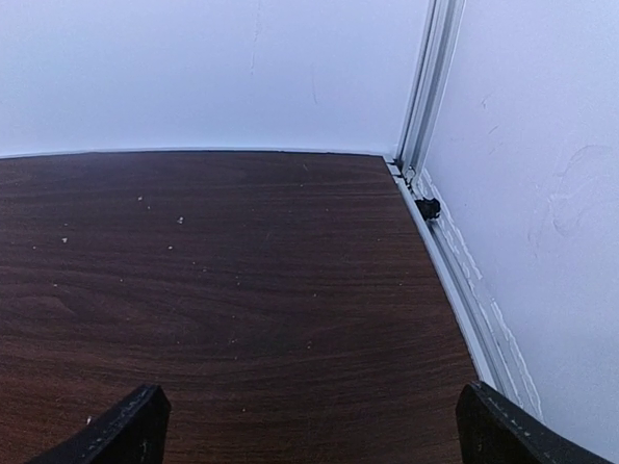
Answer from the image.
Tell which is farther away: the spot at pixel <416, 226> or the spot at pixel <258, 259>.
spot at pixel <416, 226>
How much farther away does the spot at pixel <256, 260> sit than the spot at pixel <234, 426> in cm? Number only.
10.0
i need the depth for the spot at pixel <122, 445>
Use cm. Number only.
6.9
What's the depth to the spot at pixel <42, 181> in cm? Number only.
32.7
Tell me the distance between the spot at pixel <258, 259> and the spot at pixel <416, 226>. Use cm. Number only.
15.5
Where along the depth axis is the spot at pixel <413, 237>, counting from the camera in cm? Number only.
31.5
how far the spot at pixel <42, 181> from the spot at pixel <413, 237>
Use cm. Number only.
41.3
